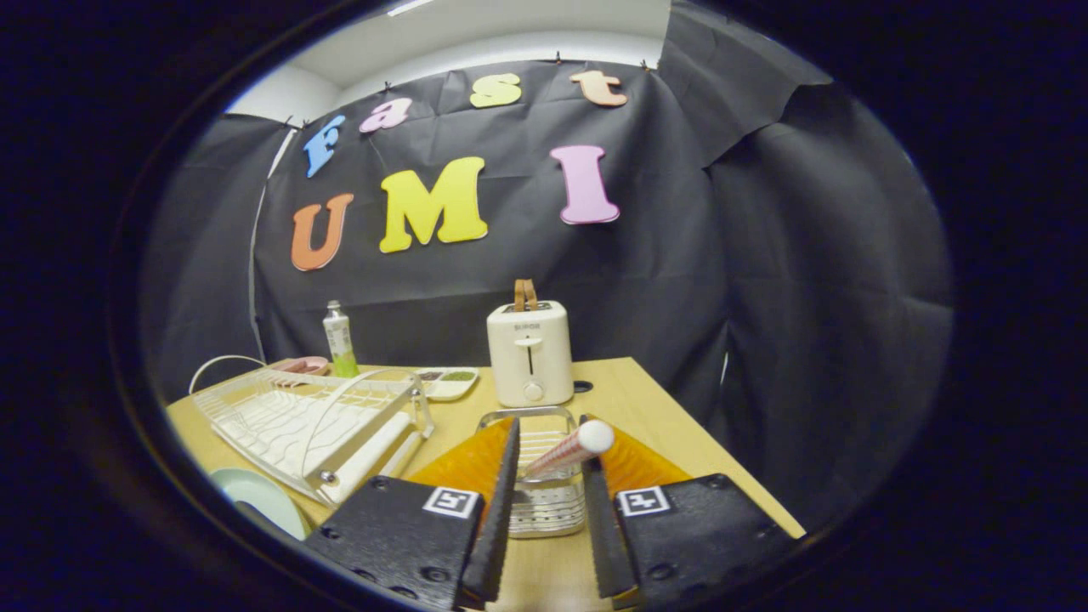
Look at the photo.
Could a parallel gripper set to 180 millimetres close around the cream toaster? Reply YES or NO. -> YES
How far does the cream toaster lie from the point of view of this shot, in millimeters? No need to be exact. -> Its depth is about 372 millimetres.
